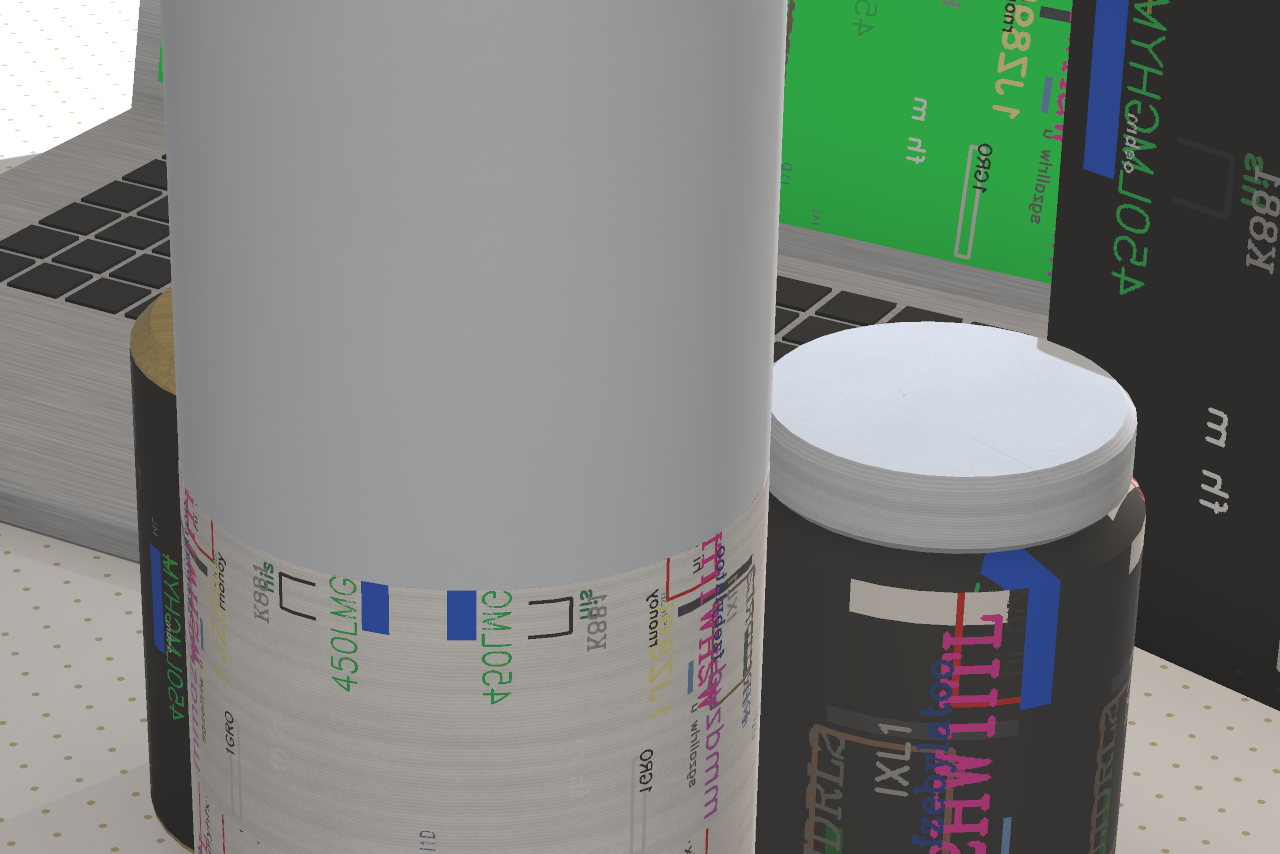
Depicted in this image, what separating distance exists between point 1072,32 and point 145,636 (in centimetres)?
23.3

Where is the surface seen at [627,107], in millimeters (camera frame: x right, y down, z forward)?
(-2, -42, 469)

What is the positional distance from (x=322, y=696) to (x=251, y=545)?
2.4 centimetres

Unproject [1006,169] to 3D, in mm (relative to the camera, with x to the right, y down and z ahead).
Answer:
(96, -67, 932)

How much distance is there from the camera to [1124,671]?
65.3 centimetres

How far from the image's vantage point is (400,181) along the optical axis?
1.537 ft

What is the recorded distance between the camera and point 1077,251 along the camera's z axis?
30.56 inches

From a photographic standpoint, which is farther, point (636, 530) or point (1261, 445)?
point (1261, 445)

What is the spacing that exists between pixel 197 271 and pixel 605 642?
77mm

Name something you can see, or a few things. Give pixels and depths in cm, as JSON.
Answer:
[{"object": "jar", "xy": [946, 596], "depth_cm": 62.0}]

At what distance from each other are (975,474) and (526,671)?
0.459 feet

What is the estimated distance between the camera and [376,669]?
50.2 centimetres

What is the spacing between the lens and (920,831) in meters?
0.642

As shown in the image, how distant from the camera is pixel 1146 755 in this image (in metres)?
0.758

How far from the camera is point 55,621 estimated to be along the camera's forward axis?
0.802 meters

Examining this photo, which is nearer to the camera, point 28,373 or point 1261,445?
point 1261,445

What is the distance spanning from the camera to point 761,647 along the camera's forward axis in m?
0.543

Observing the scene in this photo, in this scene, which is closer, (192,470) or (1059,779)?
(192,470)
